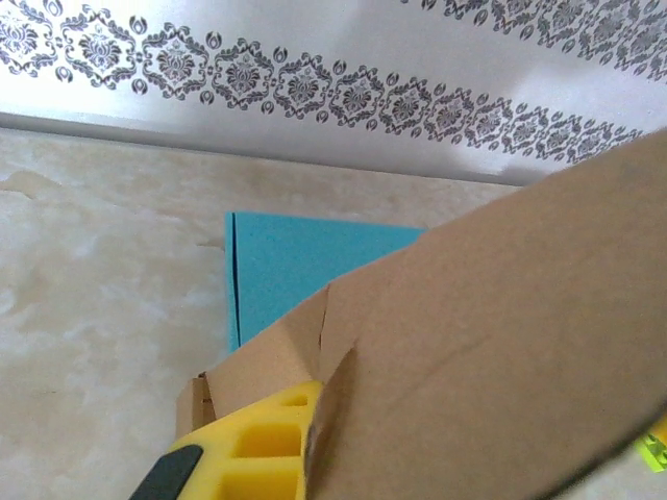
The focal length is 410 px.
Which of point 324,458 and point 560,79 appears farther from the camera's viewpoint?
point 560,79

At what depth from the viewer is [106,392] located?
0.823ft

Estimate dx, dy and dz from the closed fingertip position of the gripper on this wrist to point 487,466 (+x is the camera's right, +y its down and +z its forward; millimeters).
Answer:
(18, -9, -46)

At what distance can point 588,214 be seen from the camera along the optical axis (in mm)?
54

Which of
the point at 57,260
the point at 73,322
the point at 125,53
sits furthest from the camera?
the point at 125,53

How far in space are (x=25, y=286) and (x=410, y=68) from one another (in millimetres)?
384

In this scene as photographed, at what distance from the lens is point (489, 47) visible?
0.414 m

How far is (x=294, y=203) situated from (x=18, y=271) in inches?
8.98

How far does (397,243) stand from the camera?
1.215 feet

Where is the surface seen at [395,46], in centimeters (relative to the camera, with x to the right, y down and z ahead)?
(6.6, -20.0, 39.3)

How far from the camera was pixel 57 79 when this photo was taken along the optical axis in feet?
1.147

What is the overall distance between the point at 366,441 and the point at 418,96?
1.446 ft

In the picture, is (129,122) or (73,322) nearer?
(73,322)

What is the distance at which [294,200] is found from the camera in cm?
40.6

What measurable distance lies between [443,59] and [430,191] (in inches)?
5.70

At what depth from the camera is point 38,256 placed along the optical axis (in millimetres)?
289

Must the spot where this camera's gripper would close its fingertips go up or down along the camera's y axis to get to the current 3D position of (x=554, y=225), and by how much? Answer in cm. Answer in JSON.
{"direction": "up", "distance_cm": 3.8}

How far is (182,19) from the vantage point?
1.099 feet

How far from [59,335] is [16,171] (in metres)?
0.155

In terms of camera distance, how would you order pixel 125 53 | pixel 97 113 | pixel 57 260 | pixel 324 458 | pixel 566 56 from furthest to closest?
1. pixel 566 56
2. pixel 97 113
3. pixel 125 53
4. pixel 57 260
5. pixel 324 458

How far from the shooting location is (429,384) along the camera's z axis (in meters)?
0.059

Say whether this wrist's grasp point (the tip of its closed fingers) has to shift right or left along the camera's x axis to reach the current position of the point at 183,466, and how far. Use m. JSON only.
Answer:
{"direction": "left", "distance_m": 0.021}

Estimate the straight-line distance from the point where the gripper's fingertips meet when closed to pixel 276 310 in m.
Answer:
0.200

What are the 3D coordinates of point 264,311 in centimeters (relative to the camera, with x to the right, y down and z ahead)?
(-4.3, 4.1, 28.6)

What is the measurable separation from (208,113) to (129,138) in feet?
0.265

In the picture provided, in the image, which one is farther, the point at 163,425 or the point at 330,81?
the point at 330,81

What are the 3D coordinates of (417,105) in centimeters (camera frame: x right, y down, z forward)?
(10.1, -16.4, 45.3)
